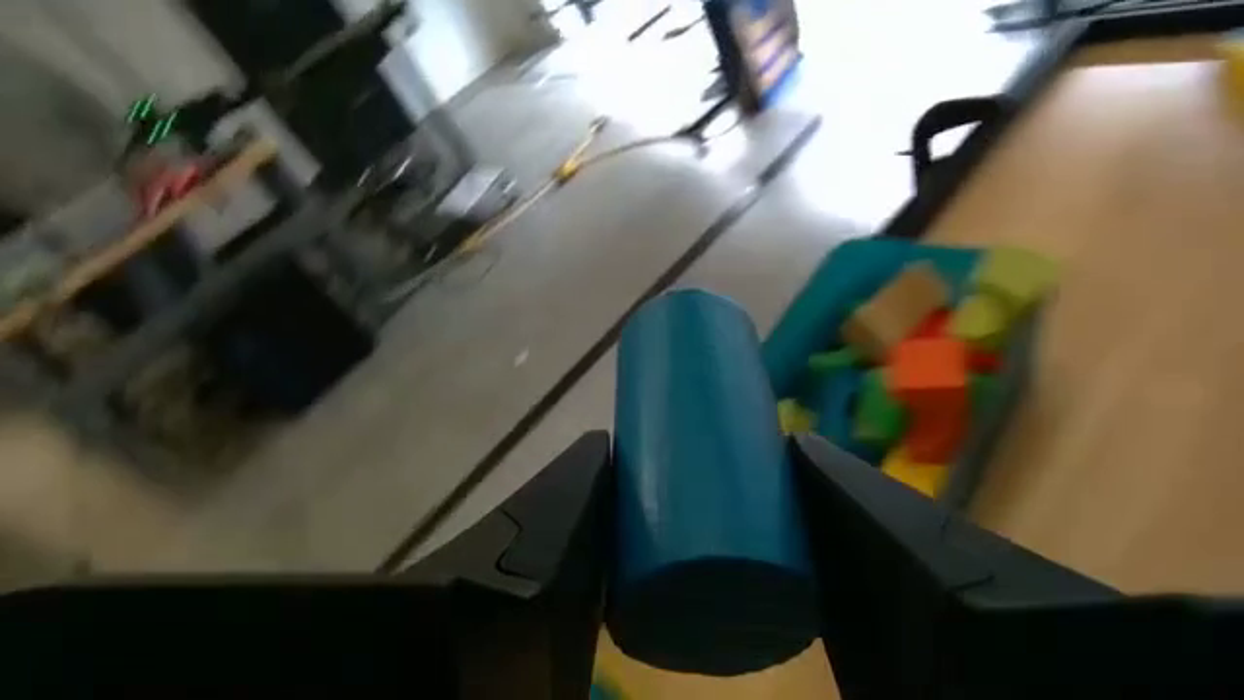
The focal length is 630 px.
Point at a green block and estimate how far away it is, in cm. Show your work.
Position in the image: (879, 424)
Opposite edges: (877, 444), (886, 386)
Apparent span = sqrt((886 - 877)^2 + (444 - 386)^2) = 59 px
Physical span: about 3.1 cm
Distance = focal length * physical span / apparent span = 630 * 3.1 / 59 = 33.1 cm
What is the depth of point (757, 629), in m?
0.083
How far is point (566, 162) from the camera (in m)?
3.273
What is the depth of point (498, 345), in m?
2.321
